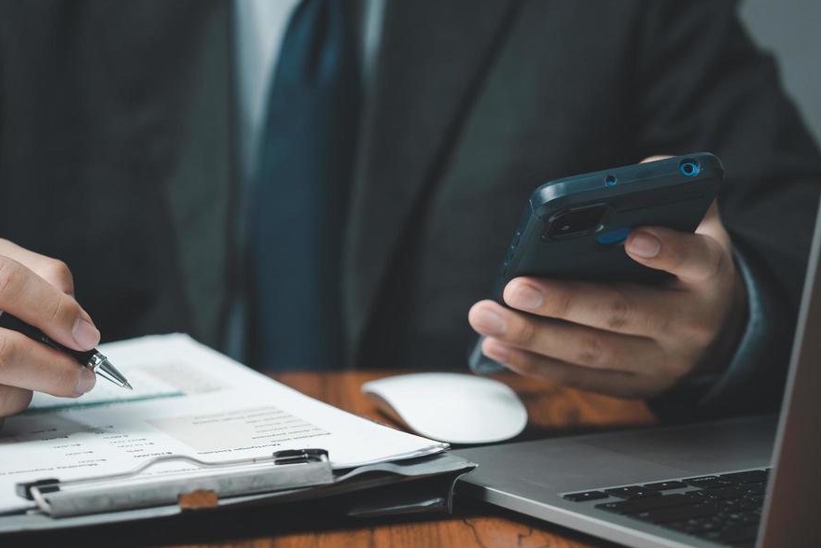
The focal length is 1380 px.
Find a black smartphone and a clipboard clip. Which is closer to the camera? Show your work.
Black smartphone: pixel (605, 224), depth ≈ 50.8 cm
Clipboard clip: pixel (180, 484), depth ≈ 44.3 cm
Compare the depths: 44.3 < 50.8
Closer to the camera: clipboard clip
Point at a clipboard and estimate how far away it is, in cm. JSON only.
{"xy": [122, 523], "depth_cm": 44.7}
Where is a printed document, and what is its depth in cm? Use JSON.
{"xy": [94, 438], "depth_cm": 50.9}
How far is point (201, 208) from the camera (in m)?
0.833
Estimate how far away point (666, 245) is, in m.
0.526
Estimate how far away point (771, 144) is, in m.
0.832
